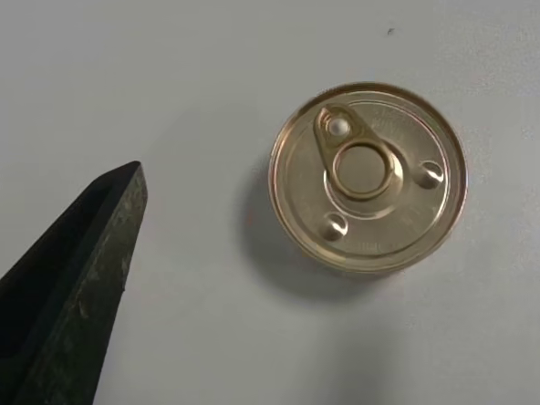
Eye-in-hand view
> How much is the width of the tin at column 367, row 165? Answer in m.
0.066 meters
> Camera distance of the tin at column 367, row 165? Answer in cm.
19.9 centimeters
